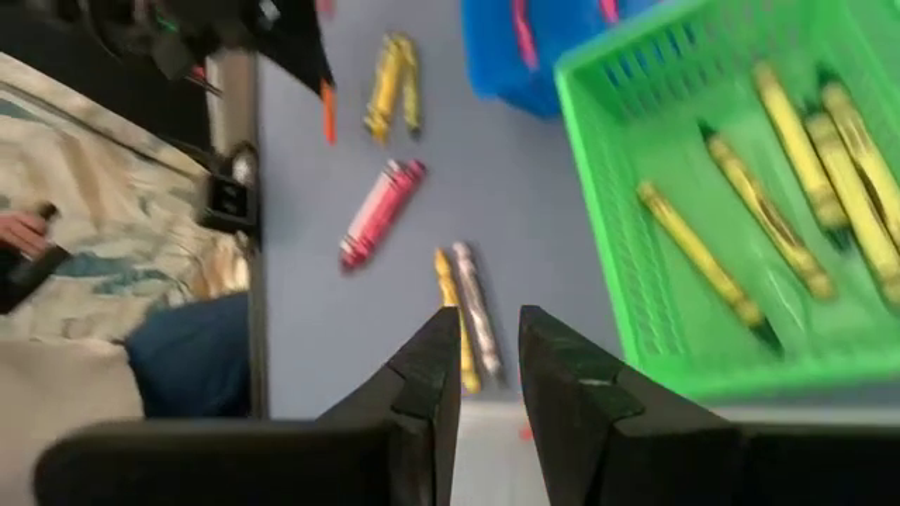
> To slide the yellow crayon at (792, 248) toward the centre of the photo, which side of it should you push on, left or right?
right
> If this photo were printed on thin paper and viewed from the front, which side would the yellow crayon be on, left or right?
right
> Once the photo is flipped left to right, which side of the frame holds the green basket at (657, 76), right or left?
left
